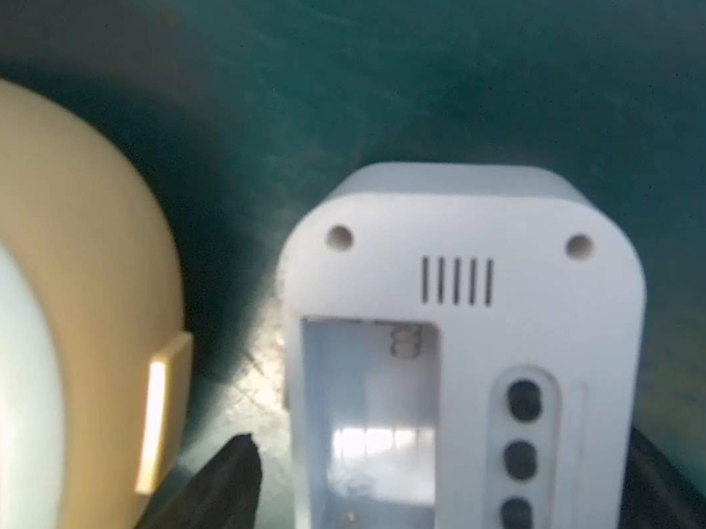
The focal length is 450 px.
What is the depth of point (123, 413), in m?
0.075
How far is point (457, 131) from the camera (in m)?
0.090
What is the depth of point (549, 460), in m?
0.069
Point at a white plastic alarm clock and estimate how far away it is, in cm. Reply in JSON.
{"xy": [463, 287], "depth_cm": 6.4}
